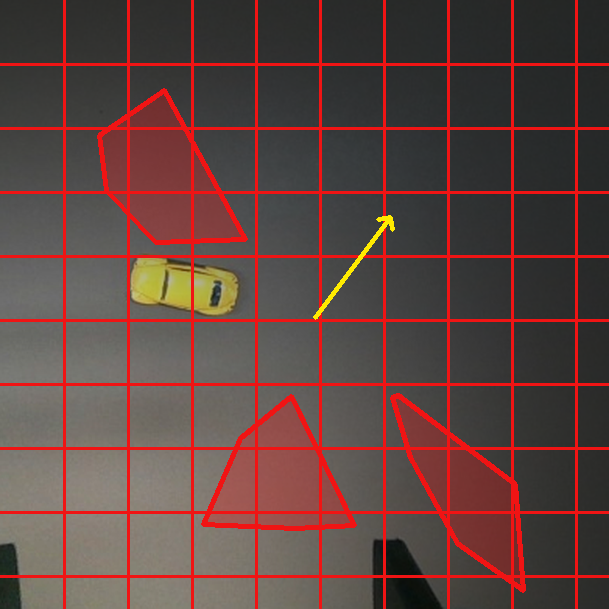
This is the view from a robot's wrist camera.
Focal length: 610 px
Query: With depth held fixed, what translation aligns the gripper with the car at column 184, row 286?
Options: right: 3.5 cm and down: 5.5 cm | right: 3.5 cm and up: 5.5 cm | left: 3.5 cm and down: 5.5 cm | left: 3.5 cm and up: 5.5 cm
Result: left: 3.5 cm and up: 5.5 cm
